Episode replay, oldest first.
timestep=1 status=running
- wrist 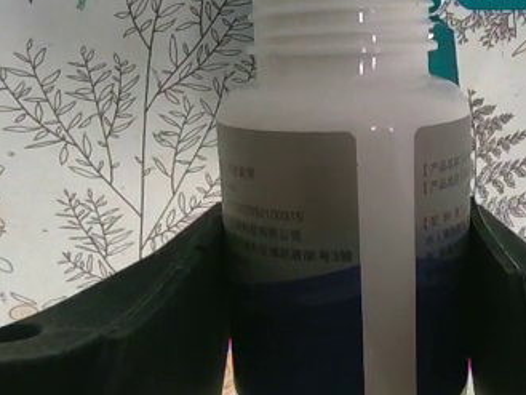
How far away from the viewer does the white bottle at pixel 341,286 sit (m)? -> 0.110
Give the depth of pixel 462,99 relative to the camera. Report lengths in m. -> 0.114
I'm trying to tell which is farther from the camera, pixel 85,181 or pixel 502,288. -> pixel 85,181
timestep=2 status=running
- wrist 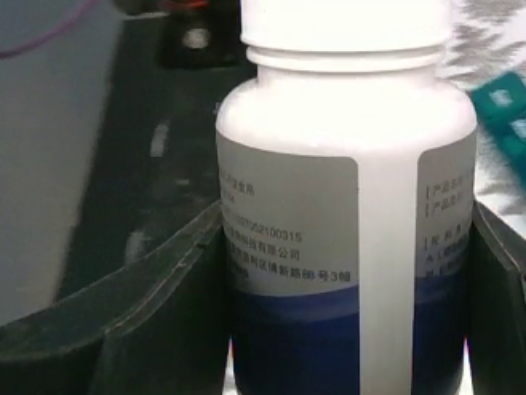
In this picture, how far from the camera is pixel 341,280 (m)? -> 0.108
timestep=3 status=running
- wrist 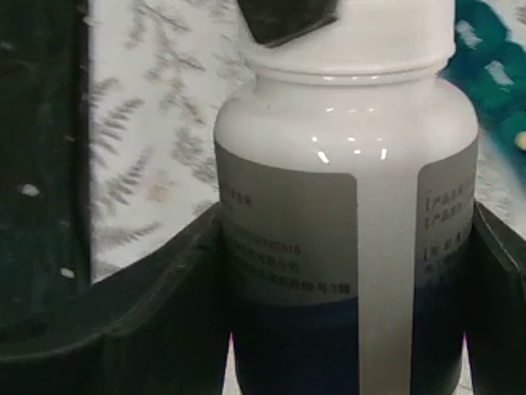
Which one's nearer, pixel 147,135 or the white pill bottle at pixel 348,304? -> white pill bottle at pixel 348,304
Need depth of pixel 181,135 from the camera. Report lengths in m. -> 0.363
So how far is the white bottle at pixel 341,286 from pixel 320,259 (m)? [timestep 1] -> 0.006
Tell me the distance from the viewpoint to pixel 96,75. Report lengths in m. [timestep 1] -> 0.175
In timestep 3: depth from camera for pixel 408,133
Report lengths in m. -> 0.099
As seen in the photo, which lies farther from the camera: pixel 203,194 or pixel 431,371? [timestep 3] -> pixel 203,194
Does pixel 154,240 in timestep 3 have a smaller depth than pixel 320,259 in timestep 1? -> no
